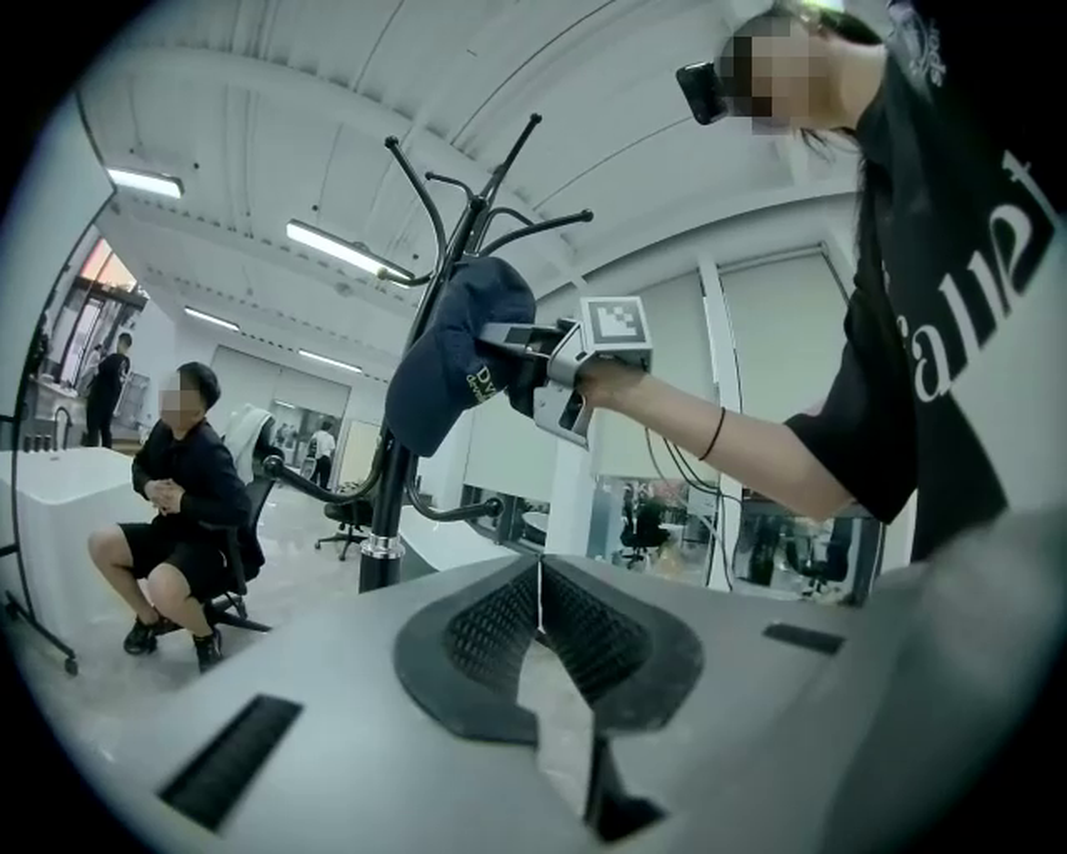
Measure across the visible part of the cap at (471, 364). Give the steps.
Physical size ~ 11.3 cm
Edge pixels: (422, 335), (507, 385)
Size in pixels = sqrt((507 - 422)**2 + (385 - 335)**2) = 99 px
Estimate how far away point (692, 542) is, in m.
1.329
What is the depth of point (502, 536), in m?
2.394
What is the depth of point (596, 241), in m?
1.760
